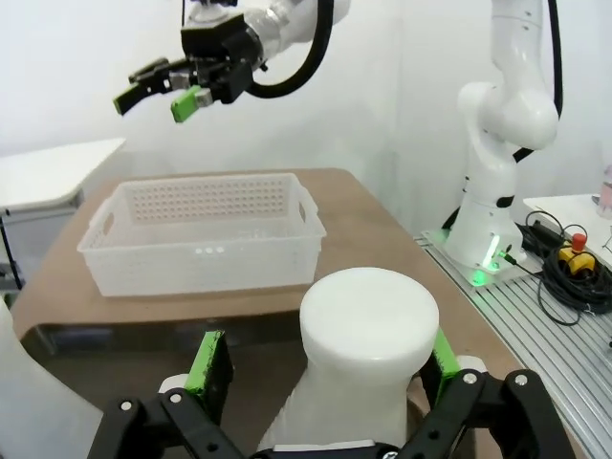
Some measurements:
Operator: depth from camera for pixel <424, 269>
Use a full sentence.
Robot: Pixel <424, 269> is at a depth of 46.6 cm.
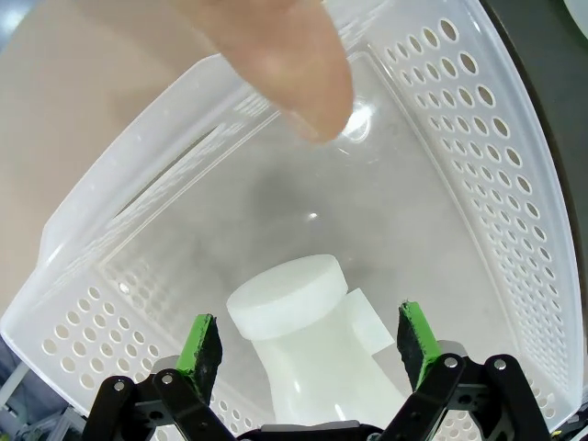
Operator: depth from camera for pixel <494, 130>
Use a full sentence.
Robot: Pixel <494, 130> is at a depth of 9.3 cm.
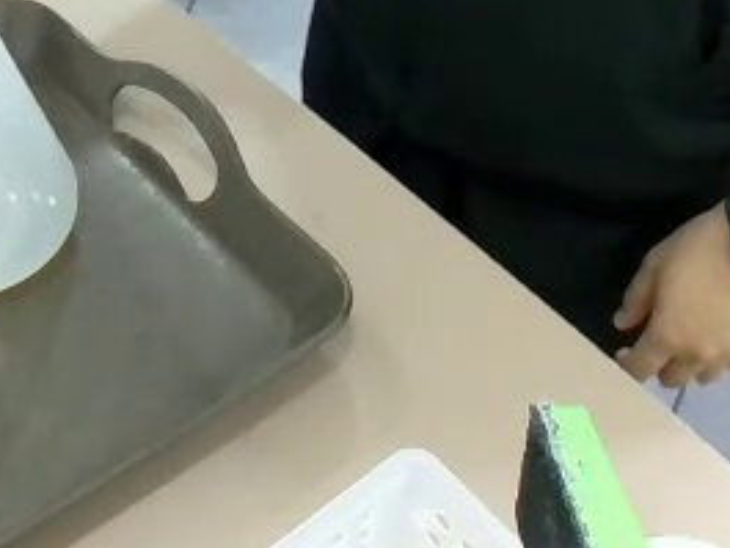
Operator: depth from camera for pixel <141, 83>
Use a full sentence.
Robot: Pixel <141, 83> is at a depth of 46.4 cm.
